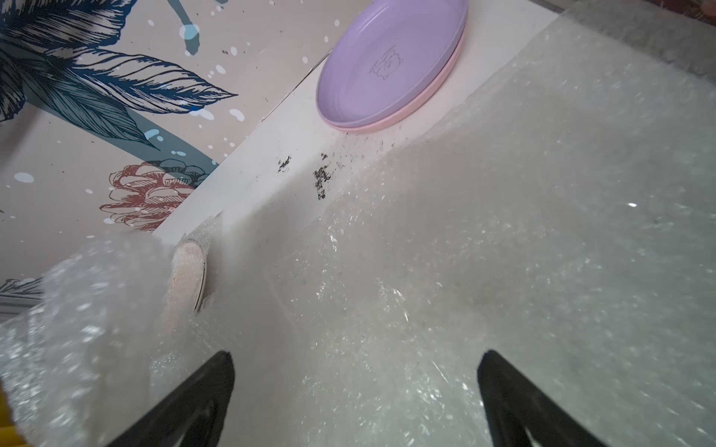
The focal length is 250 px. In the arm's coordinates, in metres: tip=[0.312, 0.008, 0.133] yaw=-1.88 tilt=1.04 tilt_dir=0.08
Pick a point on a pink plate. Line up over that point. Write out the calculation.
Pink plate: at (391, 122)
Where the gripper would land: (445, 361)
Gap right in the image ≈ -0.022 m
Gap up in the image ≈ 0.222 m
Image right, in the arm's axes = (cos(yaw), sin(yaw)) = (cos(-1.88), sin(-1.88)) = (-0.304, -0.953)
Image up, in the arm's axes = (-sin(yaw), cos(yaw)) = (0.953, -0.304)
Move = gap right × image right + gap up × image up = -0.022 × (-0.304, -0.953) + 0.222 × (0.953, -0.304) = (0.218, -0.047) m
New position = tip + move = (0.312, 0.008) + (0.218, -0.047) = (0.530, -0.039) m
Distance to move = √(0.218² + (-0.047)²) = 0.223 m
Lined up to begin with (within 0.02 m)? 0.223 ≥ 0.02, so no
